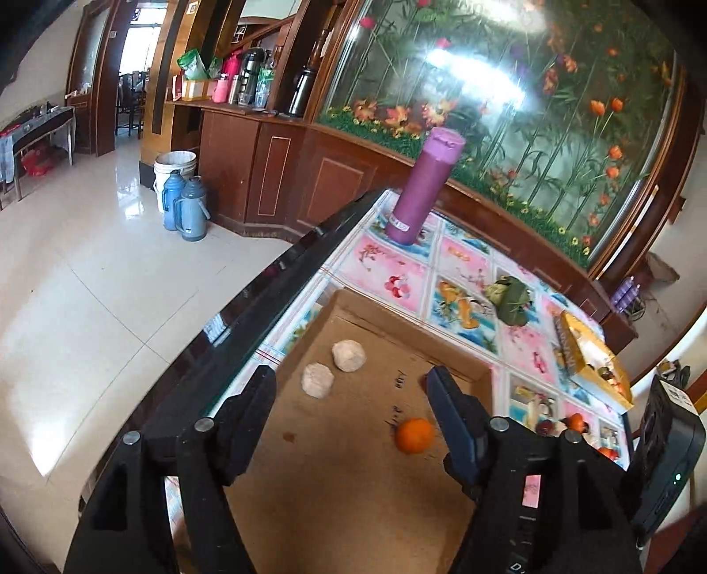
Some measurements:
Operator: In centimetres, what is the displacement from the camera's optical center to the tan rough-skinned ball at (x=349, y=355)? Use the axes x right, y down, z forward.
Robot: (-0.2, 5.4, 25.0)
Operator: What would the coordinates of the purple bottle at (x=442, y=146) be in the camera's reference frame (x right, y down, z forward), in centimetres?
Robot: (14.2, -23.7, 36.1)
